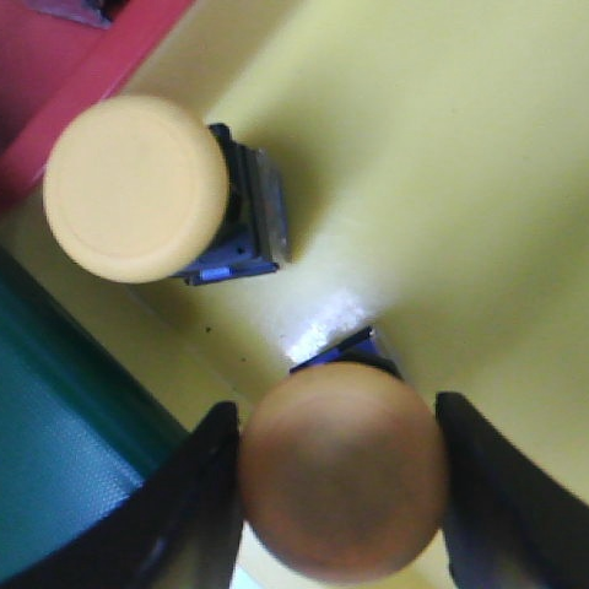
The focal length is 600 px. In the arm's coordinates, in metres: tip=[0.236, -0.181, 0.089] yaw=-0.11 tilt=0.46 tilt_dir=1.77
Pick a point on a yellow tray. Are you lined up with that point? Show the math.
Yellow tray: at (506, 168)
Going straight down, the gripper lands at: (348, 445)
Gap right in the image ~ 0.041 m
Gap up in the image ~ 0.070 m
Image right, in the arm's axes = (cos(yaw), sin(yaw)) = (cos(-0.11), sin(-0.11)) = (0.994, -0.110)
Image up, in the arm's axes = (-sin(yaw), cos(yaw)) = (0.110, 0.994)
Move = gap right * image right + gap up * image up = 0.041 * (0.994, -0.110) + 0.070 * (0.110, 0.994) = (0.048, 0.065) m
Goal = tip + move = (0.236, -0.181) + (0.048, 0.065) = (0.284, -0.116) m
Length of the move = sqrt(0.048**2 + 0.065**2) = 0.081 m
Lined up (within 0.02 m)? 0.081 >= 0.02, so no
